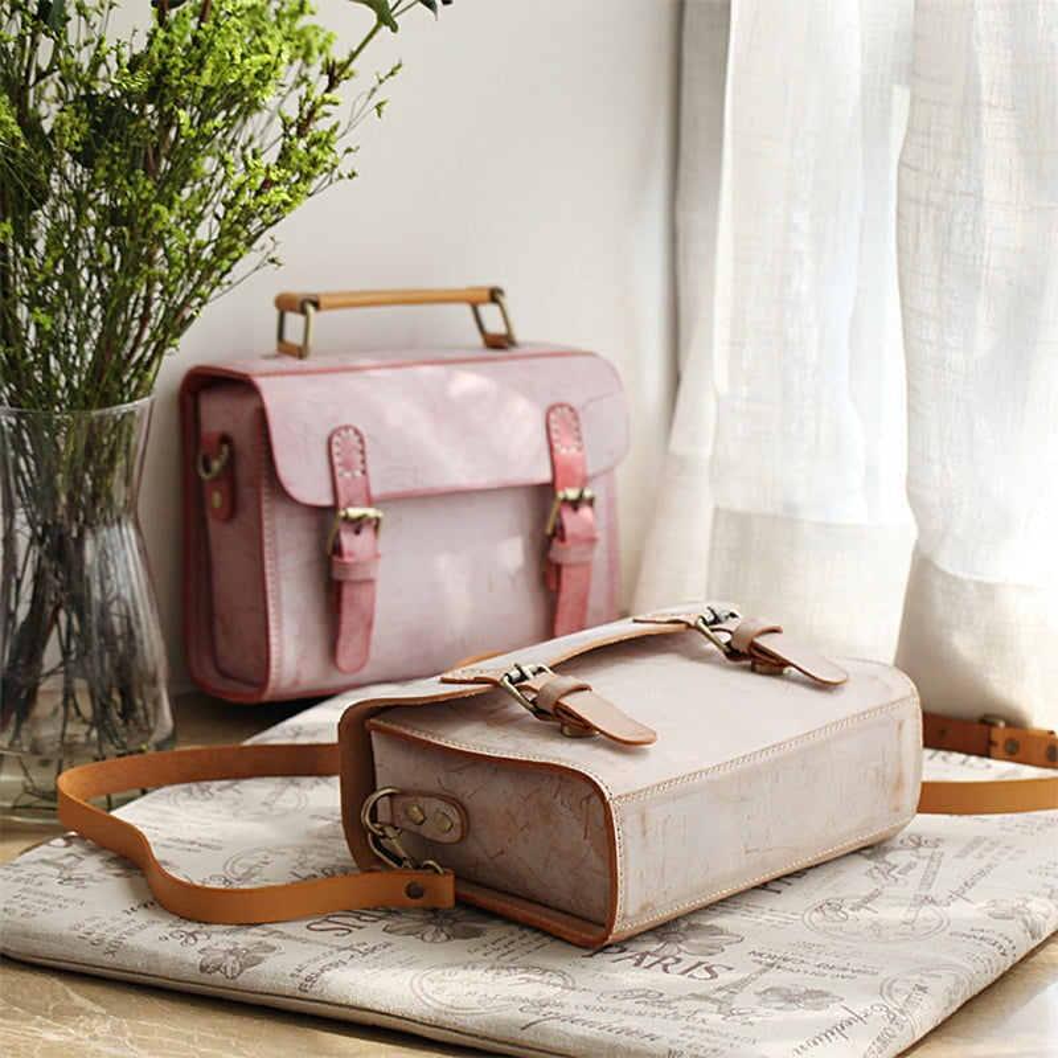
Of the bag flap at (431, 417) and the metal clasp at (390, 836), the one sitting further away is the bag flap.
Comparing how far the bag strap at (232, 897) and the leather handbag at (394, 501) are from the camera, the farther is the leather handbag.
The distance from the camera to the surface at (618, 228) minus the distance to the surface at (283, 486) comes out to twenty-eight centimetres.
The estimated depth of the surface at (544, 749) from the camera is one hundred one centimetres.
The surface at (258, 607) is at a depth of one hundred thirty-one centimetres.
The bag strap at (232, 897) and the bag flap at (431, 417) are thirty-eight centimetres apart.
